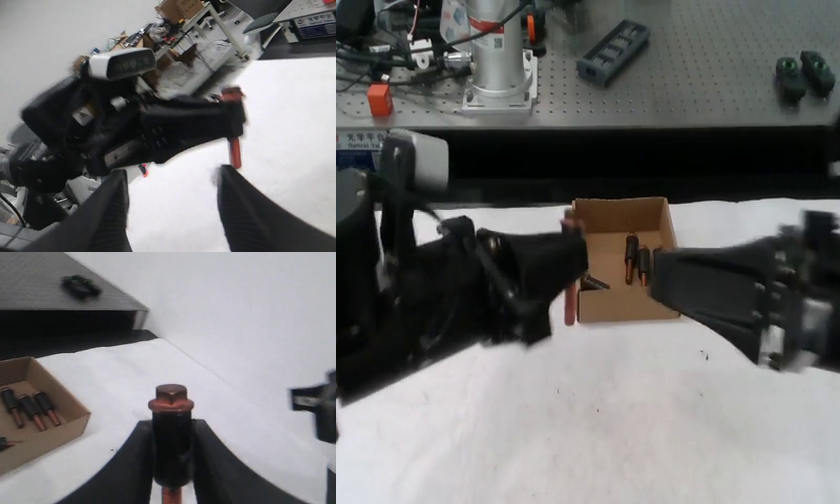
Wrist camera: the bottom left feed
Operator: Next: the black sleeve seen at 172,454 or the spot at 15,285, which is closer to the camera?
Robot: the black sleeve seen at 172,454
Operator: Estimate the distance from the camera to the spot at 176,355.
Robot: 783 millimeters
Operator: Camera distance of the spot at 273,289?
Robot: 596 millimeters
